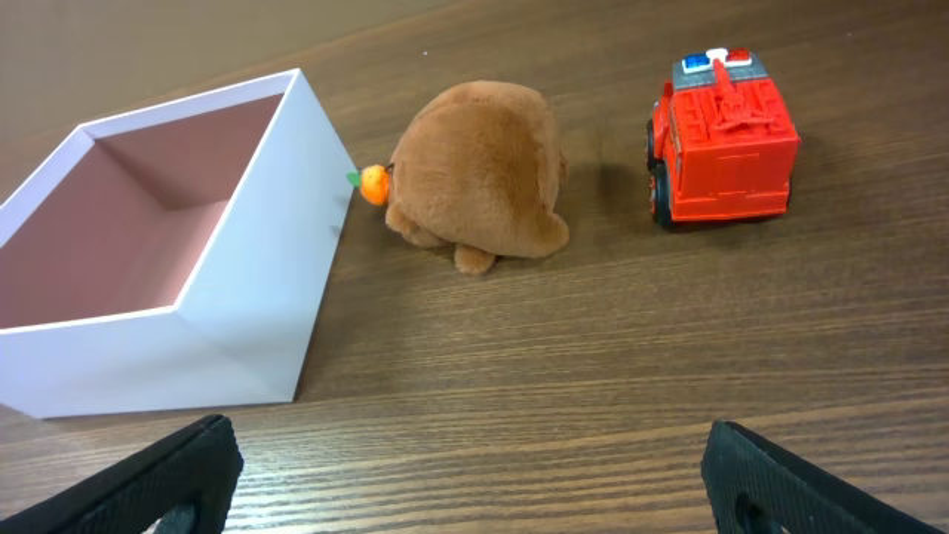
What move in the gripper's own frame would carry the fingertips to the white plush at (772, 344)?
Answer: I can't find the white plush in this picture.
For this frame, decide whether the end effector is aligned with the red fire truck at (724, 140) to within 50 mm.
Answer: Nope
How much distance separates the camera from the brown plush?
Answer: The image puts the brown plush at a depth of 236 mm.
